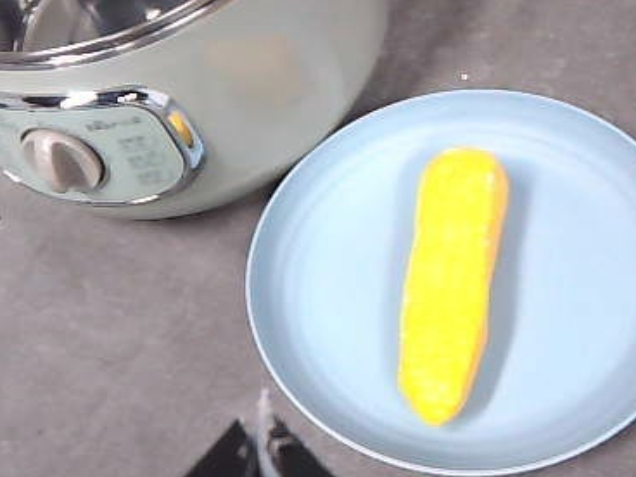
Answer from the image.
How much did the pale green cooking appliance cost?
The photo doesn't show what the appliance cost, so I can't tell.
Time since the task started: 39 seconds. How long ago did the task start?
39 seconds ago.
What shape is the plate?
The plate is round.
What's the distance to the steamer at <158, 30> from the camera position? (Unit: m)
0.323m
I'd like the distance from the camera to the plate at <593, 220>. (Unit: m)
0.382m
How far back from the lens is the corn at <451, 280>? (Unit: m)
0.344m
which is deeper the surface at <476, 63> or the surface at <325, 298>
the surface at <476, 63>
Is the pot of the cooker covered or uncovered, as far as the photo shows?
It looks uncovered.
